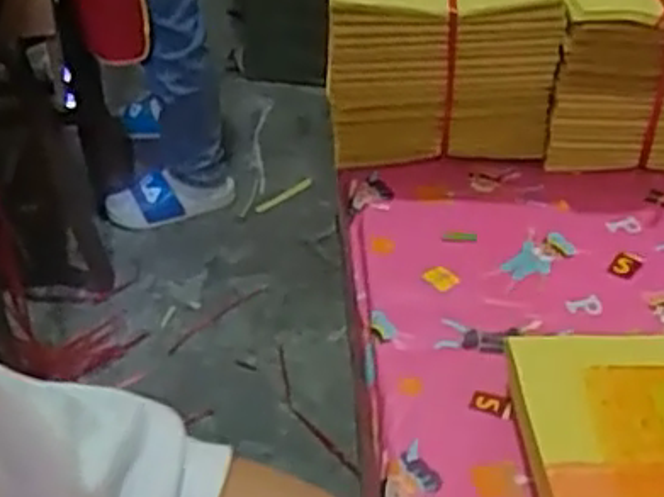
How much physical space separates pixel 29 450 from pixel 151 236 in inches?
61.77

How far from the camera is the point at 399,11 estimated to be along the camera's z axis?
649 mm

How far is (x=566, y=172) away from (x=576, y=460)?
291 mm

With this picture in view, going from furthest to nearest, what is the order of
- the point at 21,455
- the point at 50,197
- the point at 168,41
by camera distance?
the point at 50,197
the point at 168,41
the point at 21,455

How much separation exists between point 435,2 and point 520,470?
317mm

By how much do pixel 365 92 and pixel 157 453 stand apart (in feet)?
1.399

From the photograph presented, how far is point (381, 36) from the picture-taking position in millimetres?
658

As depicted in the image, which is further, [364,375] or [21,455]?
[364,375]

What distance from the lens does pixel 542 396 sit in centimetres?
50.7

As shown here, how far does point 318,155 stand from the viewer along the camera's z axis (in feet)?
6.372

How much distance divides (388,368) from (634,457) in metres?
0.155

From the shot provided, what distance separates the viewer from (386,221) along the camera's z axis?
67.5cm

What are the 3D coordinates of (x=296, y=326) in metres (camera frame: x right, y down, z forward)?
(-0.057, 0.127, 1.611)

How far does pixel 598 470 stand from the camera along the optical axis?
18.56 inches

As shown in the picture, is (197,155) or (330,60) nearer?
(330,60)

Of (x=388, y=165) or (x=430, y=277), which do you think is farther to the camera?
(x=388, y=165)

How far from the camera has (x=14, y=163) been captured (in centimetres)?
187.2

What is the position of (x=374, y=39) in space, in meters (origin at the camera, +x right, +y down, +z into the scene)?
(0.029, -0.145, 0.660)

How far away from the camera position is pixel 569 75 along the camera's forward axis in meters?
0.655

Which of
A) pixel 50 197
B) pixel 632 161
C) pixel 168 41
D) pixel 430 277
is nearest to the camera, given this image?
pixel 430 277

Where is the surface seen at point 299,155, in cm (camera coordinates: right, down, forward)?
(-6.5, -19.1, 197.1)

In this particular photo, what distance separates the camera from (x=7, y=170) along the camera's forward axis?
1864 mm

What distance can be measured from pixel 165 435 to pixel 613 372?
0.975ft
